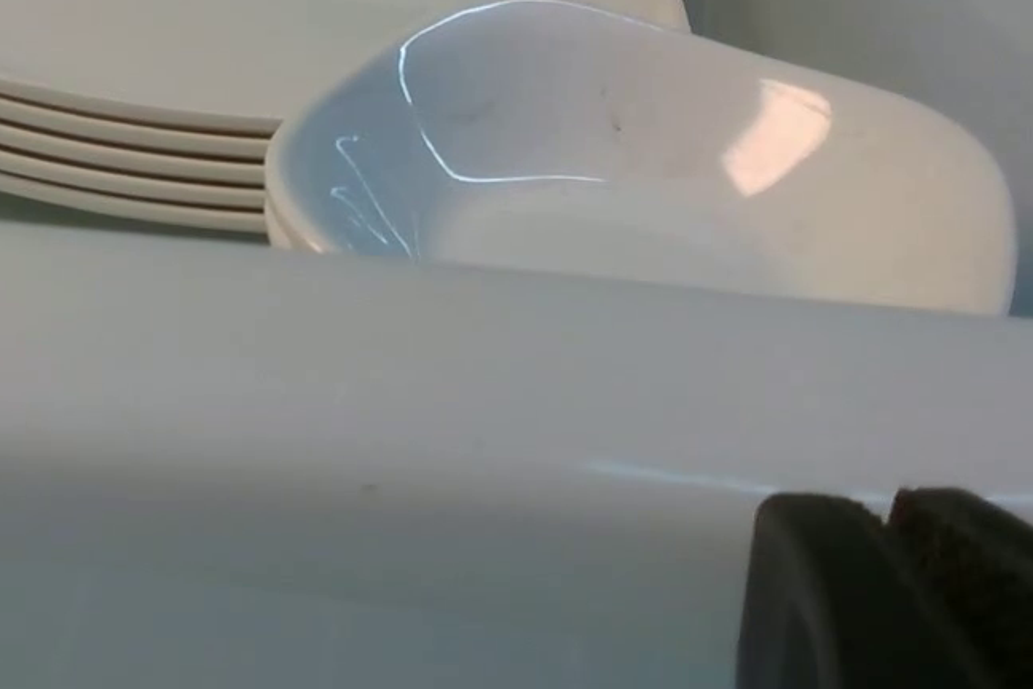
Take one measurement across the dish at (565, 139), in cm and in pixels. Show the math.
True span ≈ 12.8 cm
Edge pixels: (302, 114), (1003, 181)
Span in the image = √((1003 - 302)² + (181 - 114)²) = 704 px
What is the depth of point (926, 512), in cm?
11.0
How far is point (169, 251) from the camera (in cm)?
13.9
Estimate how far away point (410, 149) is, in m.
0.281
